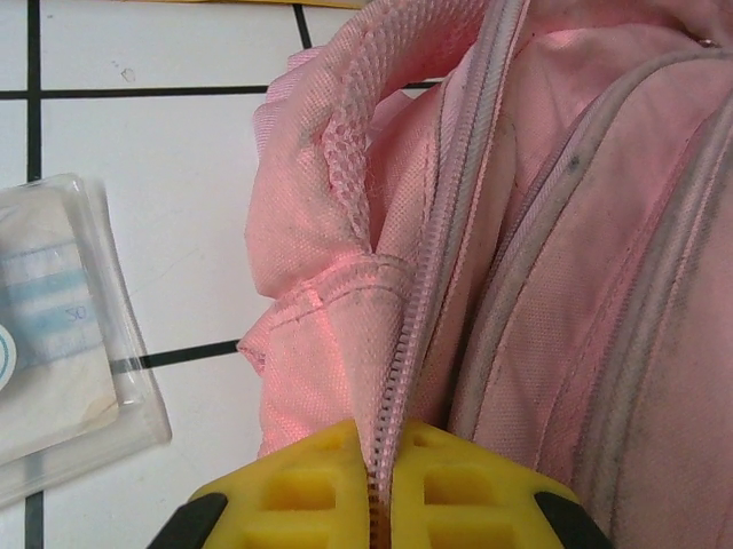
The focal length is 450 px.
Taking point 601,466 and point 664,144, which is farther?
point 664,144

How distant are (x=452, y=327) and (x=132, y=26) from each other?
171 mm

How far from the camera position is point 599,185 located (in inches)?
4.67

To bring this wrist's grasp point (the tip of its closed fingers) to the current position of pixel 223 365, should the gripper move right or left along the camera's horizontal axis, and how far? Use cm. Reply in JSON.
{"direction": "left", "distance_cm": 4.5}

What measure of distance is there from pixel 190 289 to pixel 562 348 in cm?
10.9

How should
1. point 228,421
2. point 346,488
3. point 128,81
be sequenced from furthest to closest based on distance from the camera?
point 128,81 → point 228,421 → point 346,488

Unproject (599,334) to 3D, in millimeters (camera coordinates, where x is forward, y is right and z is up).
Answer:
(114, 59, -14)

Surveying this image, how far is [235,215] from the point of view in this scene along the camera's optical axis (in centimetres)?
15.4

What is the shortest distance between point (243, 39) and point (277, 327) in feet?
0.468

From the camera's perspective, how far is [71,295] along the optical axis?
0.130 meters

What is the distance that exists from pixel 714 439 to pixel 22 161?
0.212 metres

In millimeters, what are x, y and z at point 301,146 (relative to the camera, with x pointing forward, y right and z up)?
(90, -13, 26)

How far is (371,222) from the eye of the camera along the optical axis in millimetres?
92

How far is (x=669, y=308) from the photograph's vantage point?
112mm

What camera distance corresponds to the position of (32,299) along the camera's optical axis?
0.415ft

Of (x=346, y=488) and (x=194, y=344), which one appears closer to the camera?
(x=346, y=488)

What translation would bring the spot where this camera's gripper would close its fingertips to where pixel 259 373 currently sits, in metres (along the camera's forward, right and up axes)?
(0.038, -0.033, 0.007)

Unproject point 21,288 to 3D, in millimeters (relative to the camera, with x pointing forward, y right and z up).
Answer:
(127, -98, -3)

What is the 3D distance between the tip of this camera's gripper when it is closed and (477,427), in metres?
0.022

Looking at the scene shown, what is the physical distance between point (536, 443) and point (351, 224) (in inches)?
2.63

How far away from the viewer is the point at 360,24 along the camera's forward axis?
96mm

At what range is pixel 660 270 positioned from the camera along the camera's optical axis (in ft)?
0.380

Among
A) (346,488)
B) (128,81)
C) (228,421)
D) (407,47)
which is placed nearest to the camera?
(346,488)

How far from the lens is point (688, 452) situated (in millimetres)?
107

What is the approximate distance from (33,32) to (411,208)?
0.166 meters

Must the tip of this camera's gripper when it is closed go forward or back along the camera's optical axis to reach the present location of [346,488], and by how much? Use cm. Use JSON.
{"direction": "back", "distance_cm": 2.8}

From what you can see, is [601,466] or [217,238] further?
[217,238]
